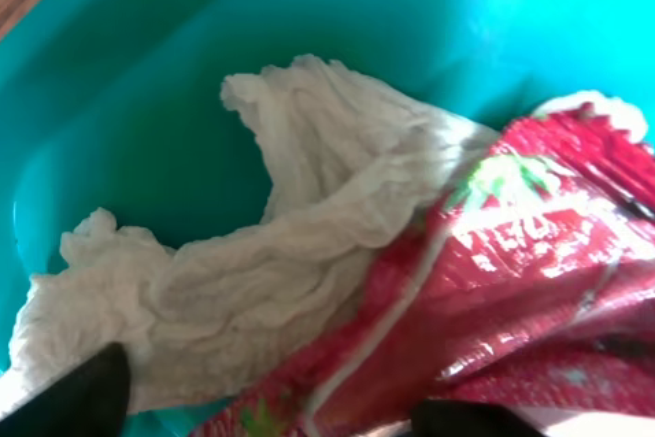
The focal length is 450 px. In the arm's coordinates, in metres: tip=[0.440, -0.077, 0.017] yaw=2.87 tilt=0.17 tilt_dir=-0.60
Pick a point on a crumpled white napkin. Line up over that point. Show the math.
Crumpled white napkin: pixel (244, 262)
Going straight down, the gripper lands at: (267, 366)
Offset right in the picture ≈ -0.004 m
Offset up in the picture ≈ 0.026 m
Picture right, in the arm's axes = (cos(yaw), sin(yaw)) = (cos(2.87), sin(2.87)) = (-0.963, 0.268)
Picture up, in the arm's axes = (-sin(yaw), cos(yaw)) = (-0.268, -0.963)
Move = offset right · picture right + offset up · picture up = -0.004 · (-0.963, 0.268) + 0.026 · (-0.268, -0.963) = (-0.003, -0.026) m
New position = tip + move = (0.440, -0.077) + (-0.003, -0.026) = (0.437, -0.103) m
Distance to move = √((-0.003)² + (-0.026)²) = 0.026 m
Lined up to begin with (within 0.02 m)? 0.026 ≥ 0.02, so no
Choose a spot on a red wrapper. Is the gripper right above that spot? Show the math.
Red wrapper: pixel (544, 262)
Going straight down, the gripper lands at: (267, 366)
Offset right in the picture ≈ 0.044 m
Offset up in the picture ≈ 0.035 m
Picture right, in the arm's axes = (cos(yaw), sin(yaw)) = (cos(2.87), sin(2.87)) = (-0.963, 0.268)
Picture up, in the arm's axes = (-sin(yaw), cos(yaw)) = (-0.268, -0.963)
Move = offset right · picture right + offset up · picture up = 0.044 · (-0.963, 0.268) + 0.035 · (-0.268, -0.963) = (-0.052, -0.022) m
New position = tip + move = (0.440, -0.077) + (-0.052, -0.022) = (0.388, -0.099) m
Distance to move = √((-0.052)² + (-0.022)²) = 0.056 m
Lined up (within 0.02 m)? 0.056 ≥ 0.02, so no
